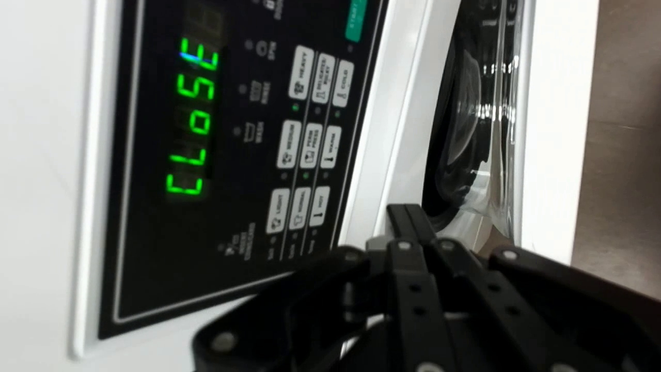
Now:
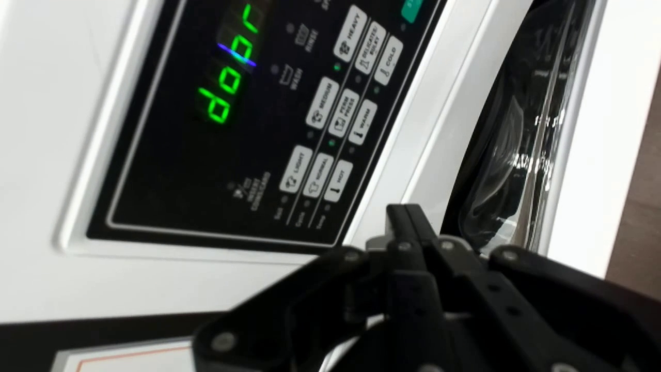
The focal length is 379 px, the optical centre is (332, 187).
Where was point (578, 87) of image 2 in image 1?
[525, 53]
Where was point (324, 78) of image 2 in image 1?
[286, 122]
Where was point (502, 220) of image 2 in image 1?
[475, 172]
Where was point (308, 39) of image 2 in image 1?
[262, 92]
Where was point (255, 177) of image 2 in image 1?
[242, 231]
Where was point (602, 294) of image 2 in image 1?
on the gripper
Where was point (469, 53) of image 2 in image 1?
[418, 47]
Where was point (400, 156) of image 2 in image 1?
[371, 163]
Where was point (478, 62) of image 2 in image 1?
[428, 51]
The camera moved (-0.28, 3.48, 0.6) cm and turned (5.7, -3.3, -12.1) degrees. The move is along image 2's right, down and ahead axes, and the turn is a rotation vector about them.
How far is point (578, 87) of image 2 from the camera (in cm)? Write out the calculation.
Match in image 1: (525, 53)
Lens distortion: small
Without the rotation = (525, 53) rotated by (-5.7, 3.3, 12.1) degrees = (568, 136)
Parallax in y = 136 - 87 = 49 px
Pixels from centre = 136 - 187 = -51 px
Depth = (focal length * move down - pixels from centre * move ahead) / parallax = (379 * 3.48 - (-51) * 0.6) / 49 = (1318.92 - (-30.6)) / 49 = 1349.52 / 49 = 27.5 cm
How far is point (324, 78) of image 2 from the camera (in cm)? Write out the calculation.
Match in image 1: (286, 122)
Lens distortion: small
Without the rotation = (286, 122) rotated by (-5.7, 3.3, 12.1) degrees = (319, 154)
Parallax in y = 154 - 78 = 76 px
Pixels from centre = 154 - 187 = -33 px
Depth = (focal length * move down - pixels from centre * move ahead) / parallax = (379 * 3.48 - (-33) * 0.6) / 76 = (1318.92 - (-19.8)) / 76 = 1338.72 / 76 = 17.6 cm
